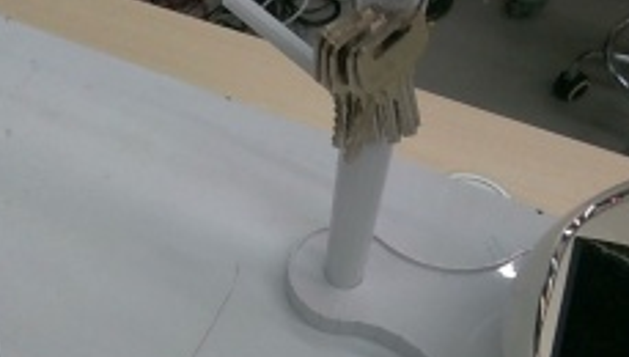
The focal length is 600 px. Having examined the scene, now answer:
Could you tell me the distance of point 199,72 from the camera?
0.442 metres

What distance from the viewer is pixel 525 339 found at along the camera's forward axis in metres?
0.234

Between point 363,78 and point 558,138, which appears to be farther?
point 558,138

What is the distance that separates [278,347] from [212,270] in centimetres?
5.7

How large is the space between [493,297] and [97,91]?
0.280m

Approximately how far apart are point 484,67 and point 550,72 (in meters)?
0.136

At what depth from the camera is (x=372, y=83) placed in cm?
18.3

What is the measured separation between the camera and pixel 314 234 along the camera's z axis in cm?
32.8

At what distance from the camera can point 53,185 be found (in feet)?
1.151

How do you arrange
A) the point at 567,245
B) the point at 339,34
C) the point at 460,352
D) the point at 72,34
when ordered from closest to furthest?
the point at 339,34
the point at 567,245
the point at 460,352
the point at 72,34

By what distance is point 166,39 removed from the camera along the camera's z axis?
0.464 m

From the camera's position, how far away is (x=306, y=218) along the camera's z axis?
34.9 cm

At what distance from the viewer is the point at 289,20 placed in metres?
1.435

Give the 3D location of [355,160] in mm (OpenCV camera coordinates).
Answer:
(14, -6, 234)

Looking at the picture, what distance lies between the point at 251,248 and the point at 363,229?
0.085 meters

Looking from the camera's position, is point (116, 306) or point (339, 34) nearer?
point (339, 34)

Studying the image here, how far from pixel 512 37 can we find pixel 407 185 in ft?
4.110

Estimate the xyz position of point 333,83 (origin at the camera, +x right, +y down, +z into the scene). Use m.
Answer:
(0.005, -0.027, 0.178)

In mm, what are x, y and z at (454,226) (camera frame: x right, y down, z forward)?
(76, 28, 348)

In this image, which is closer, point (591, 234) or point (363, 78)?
point (363, 78)

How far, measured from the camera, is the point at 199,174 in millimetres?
363

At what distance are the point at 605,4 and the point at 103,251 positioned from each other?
1.560 meters

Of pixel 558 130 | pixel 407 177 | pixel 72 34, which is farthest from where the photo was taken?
pixel 558 130
